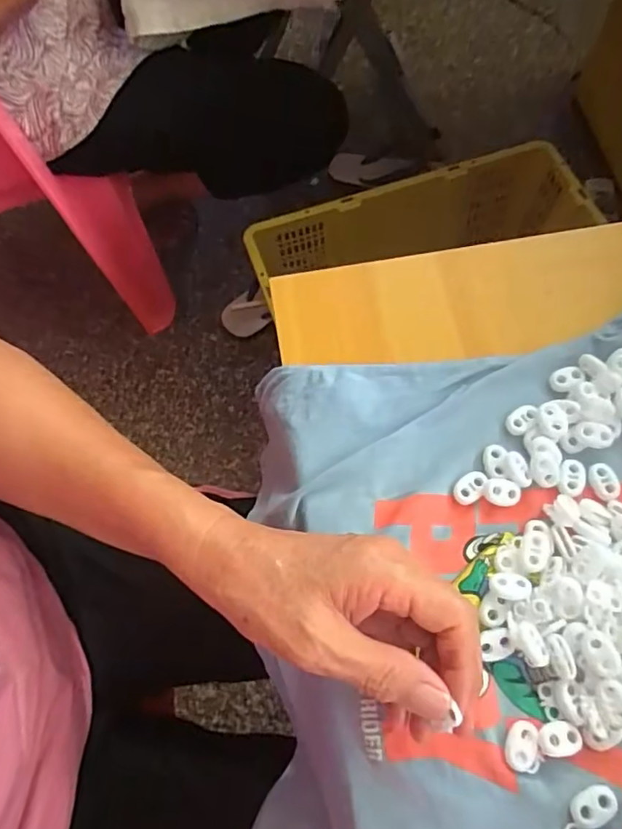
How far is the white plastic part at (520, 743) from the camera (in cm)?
27.9
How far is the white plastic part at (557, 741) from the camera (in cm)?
27.7
